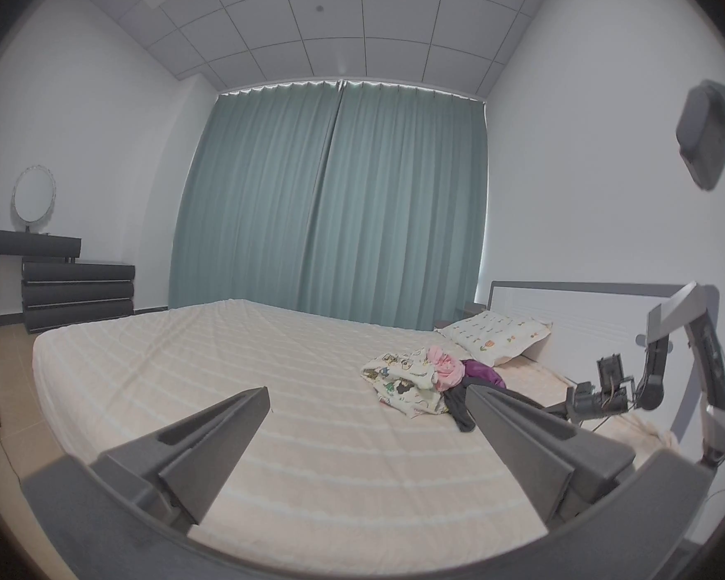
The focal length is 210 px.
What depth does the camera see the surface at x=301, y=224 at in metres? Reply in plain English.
The camera is 1.92 metres from the surface at x=301, y=224.
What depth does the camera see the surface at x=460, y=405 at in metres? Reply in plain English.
The camera is 0.51 metres from the surface at x=460, y=405.
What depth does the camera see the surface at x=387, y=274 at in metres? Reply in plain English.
The camera is 1.91 metres from the surface at x=387, y=274.
